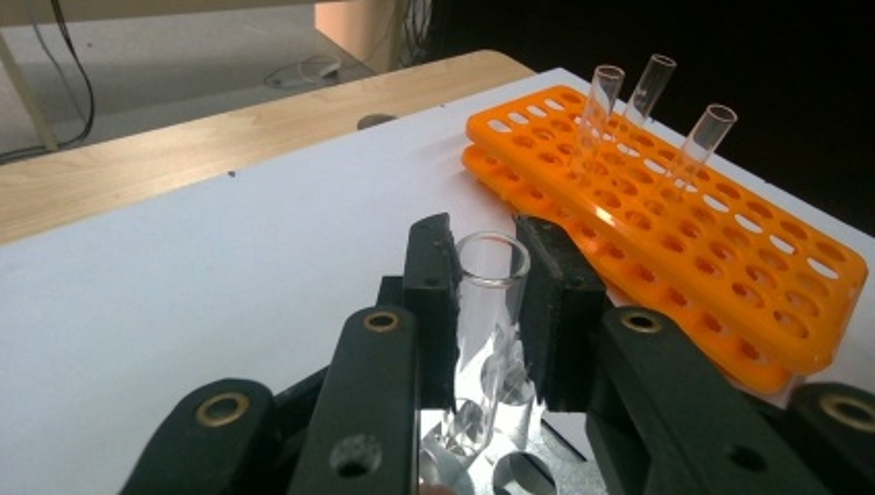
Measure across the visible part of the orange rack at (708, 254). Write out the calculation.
Real span ≈ 23.7 cm
Opposite edges: (468, 126), (838, 340)
Span in the image = sqrt((838 - 468)^2 + (340 - 126)^2) = 427 px
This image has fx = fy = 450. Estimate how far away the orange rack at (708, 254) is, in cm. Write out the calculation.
Distance from the camera = focal length * real span / span in the image = 450 * 23.7 / 427 = 25.0 cm
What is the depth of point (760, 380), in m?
0.233
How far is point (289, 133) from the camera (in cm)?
37.9
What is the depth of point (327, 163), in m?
0.325
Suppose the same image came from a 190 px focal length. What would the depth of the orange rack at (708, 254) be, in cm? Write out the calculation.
Distance from the camera = focal length * real span / span in the image = 190 * 23.7 / 427 = 10.5 cm
